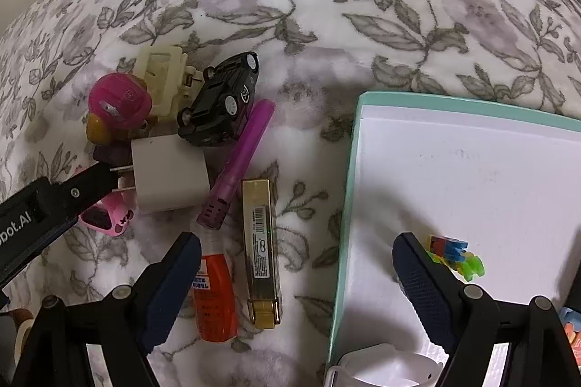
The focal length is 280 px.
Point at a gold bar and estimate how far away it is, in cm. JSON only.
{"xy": [257, 192], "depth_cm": 14.0}
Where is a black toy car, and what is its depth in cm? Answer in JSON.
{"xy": [217, 115], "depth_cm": 13.3}
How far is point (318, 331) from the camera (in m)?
0.137
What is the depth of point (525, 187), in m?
0.134
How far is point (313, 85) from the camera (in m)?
0.168
